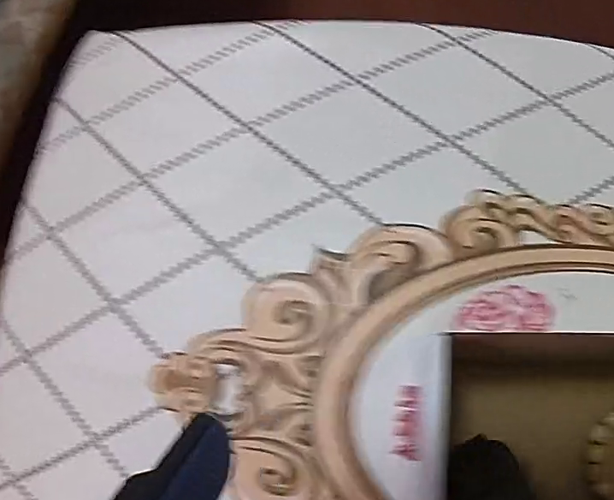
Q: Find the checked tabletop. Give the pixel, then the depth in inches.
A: x=254, y=133, 11.0 inches
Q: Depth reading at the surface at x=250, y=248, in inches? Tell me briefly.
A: 10.2 inches.
